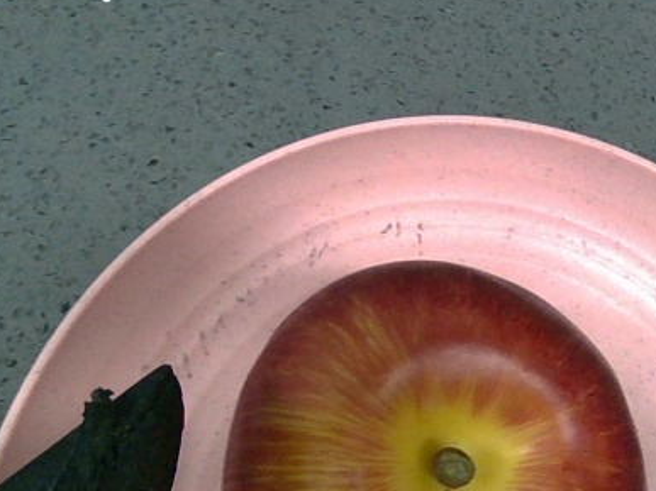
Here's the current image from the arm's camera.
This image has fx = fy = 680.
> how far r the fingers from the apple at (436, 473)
0.5 in.
